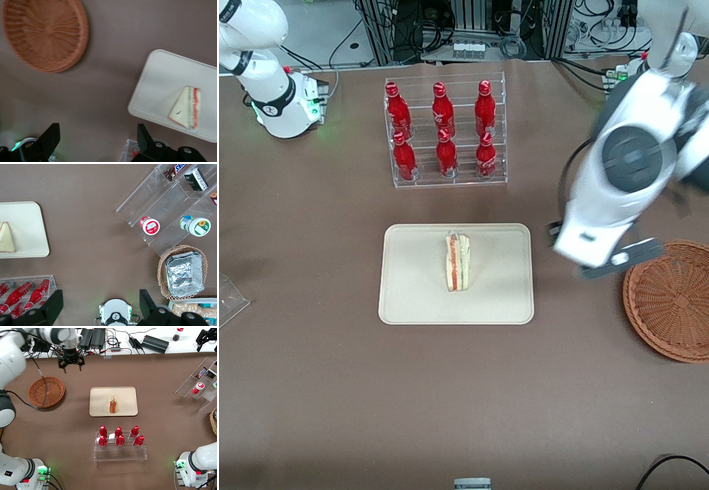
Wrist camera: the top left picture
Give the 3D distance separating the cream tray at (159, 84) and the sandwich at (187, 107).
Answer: 13.7 cm
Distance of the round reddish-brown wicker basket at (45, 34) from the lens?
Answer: 46.4 cm
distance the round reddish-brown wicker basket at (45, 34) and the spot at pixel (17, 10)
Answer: 11.2 cm
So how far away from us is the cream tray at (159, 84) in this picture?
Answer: 46.9 cm
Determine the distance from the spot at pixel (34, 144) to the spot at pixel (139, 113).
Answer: 45.4 cm
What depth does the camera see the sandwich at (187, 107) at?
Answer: 48.0 cm
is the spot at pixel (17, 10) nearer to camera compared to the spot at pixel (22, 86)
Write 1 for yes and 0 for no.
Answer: 1
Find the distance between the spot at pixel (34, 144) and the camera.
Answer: 10.6 cm
